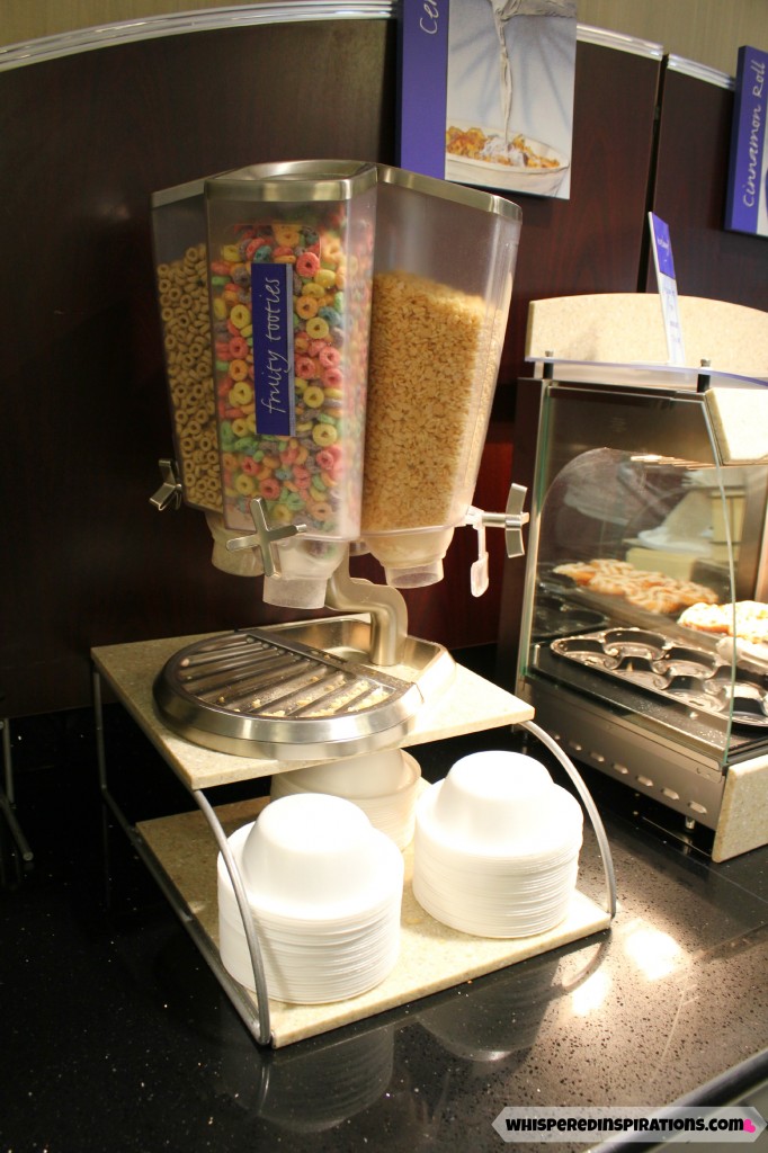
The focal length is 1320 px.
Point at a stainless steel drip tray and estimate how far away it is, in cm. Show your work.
Position in the image: (295, 691)
Edge pixels: (154, 697), (449, 676)
Apparent span = sqrt((449 - 154)**2 + (697 - 676)**2) = 296 px
Physical span ~ 27.0 cm
Depth = focal length * physical span / apparent span = 1320 * 27.0 / 296 = 120.4 cm
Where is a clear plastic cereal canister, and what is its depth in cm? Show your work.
Position in the image: (292, 357)
Edge pixels: (288, 163), (295, 607)
Apparent span = sqrt((295 - 288)**2 + (607 - 163)**2) = 444 px
Physical span ~ 36.5 cm
Depth = focal length * physical span / apparent span = 1320 * 36.5 / 444 = 108.5 cm
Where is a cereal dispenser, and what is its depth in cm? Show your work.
Position in the image: (329, 432)
Edge pixels: (305, 760), (347, 160)
Apparent span = sqrt((347 - 305)**2 + (760 - 160)**2) = 601 px
Physical span ~ 51.6 cm
Depth = focal length * physical span / apparent span = 1320 * 51.6 / 601 = 113.3 cm
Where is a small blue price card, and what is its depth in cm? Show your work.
Position in the image: (667, 288)
Edge pixels: (653, 212), (678, 364)
Apparent span = sqrt((678 - 653)**2 + (364 - 212)**2) = 154 px
Physical span ~ 17.1 cm
Depth = focal length * physical span / apparent span = 1320 * 17.1 / 154 = 146.6 cm
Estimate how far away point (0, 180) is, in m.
1.25
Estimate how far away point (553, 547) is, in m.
1.52
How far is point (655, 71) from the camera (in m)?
1.60
